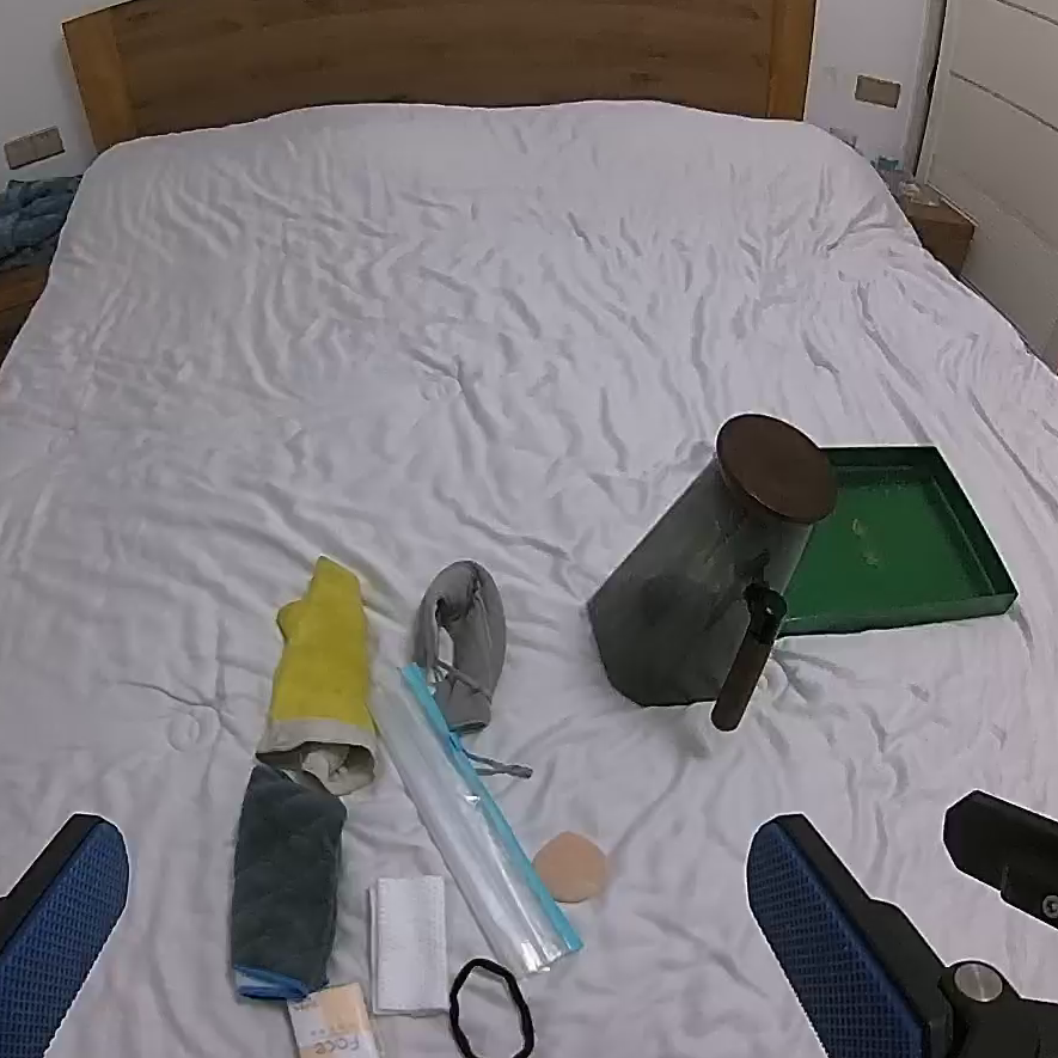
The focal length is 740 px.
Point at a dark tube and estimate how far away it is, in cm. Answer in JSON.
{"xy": [744, 656], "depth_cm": 45.6}
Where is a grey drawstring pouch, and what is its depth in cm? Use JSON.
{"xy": [463, 641], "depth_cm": 57.2}
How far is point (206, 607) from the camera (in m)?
0.615
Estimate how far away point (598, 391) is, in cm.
75.3
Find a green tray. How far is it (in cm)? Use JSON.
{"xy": [905, 537], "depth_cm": 63.1}
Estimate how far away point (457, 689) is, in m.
0.550
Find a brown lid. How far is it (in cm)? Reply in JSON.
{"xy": [777, 470], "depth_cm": 40.9}
